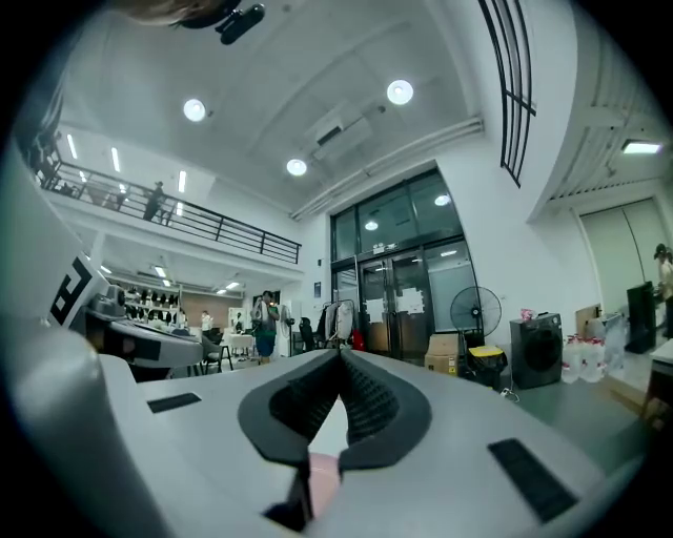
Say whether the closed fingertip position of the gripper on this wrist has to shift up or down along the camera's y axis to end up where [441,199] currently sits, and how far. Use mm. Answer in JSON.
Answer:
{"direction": "up", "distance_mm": 1892}

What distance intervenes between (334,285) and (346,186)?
326.5 centimetres

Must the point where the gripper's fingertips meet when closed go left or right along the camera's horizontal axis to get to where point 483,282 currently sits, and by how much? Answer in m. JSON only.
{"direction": "right", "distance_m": 2.651}

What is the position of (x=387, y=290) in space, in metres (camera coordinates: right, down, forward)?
(1.188, 0.476, 3.916)

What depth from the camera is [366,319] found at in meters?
4.135

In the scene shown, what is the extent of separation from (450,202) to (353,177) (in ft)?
9.328

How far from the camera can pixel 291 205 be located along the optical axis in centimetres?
621.5

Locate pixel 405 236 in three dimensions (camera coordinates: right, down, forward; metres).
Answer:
(1.688, -0.906, 3.924)

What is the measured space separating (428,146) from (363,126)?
1.797 metres

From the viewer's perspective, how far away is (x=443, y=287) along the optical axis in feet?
10.121

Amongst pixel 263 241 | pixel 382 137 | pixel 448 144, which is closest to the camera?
pixel 448 144

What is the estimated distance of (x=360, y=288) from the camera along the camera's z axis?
173.72 inches

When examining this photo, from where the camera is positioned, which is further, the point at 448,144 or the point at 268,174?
the point at 268,174

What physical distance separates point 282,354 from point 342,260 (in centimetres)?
378.5

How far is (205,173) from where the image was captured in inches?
150.42

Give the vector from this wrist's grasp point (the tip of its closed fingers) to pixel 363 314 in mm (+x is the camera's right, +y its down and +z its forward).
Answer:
(629, 1118, 4117)

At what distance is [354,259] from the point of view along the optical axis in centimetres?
473.7

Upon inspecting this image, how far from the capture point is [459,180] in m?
2.897

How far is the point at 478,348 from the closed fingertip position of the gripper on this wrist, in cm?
295.9

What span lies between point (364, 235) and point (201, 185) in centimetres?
547.5

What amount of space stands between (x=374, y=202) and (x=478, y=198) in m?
2.974

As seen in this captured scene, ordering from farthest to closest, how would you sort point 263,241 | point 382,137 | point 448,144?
point 263,241
point 382,137
point 448,144

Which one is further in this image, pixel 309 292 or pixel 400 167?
pixel 309 292

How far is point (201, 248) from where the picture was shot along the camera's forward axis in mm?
3313

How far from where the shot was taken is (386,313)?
3.810 metres

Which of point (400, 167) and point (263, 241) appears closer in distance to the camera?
point (400, 167)

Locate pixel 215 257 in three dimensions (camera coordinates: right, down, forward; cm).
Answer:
(-331.0, -36.5, 356.9)
